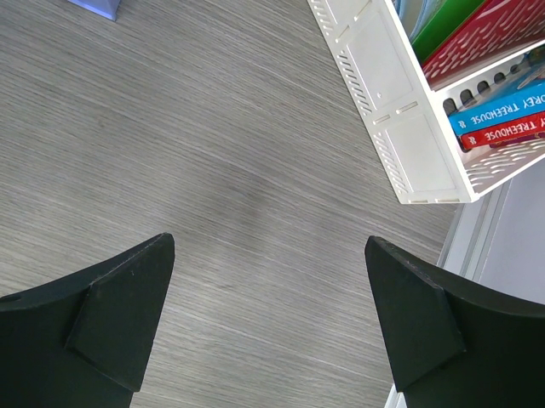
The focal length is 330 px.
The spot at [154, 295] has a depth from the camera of 13 centimeters.
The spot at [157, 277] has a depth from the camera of 13 centimeters.
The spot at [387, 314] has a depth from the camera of 12 centimeters.
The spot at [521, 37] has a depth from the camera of 26 centimeters.
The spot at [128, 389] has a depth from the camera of 10 centimeters.
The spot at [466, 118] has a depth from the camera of 31 centimeters.
